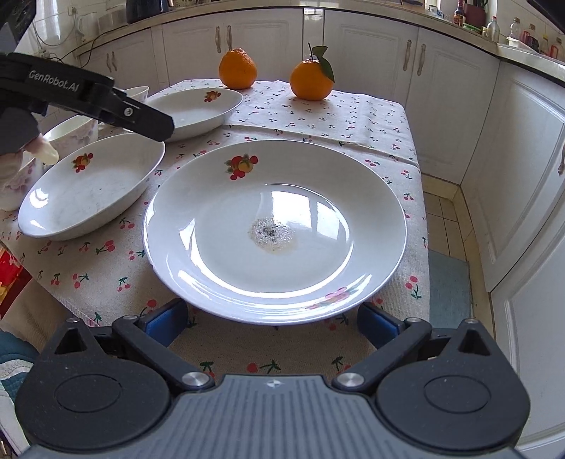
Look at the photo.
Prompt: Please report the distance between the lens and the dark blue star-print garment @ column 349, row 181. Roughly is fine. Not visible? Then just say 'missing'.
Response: missing

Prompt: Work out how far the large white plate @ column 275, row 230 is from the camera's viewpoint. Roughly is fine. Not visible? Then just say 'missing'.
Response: 197 millimetres

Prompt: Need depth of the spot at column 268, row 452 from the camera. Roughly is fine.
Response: 35 millimetres

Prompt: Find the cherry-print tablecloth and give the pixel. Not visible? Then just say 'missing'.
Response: column 318, row 117

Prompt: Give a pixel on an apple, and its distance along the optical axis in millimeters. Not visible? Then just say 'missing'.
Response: missing

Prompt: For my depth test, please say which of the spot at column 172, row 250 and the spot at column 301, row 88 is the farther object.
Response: the spot at column 301, row 88

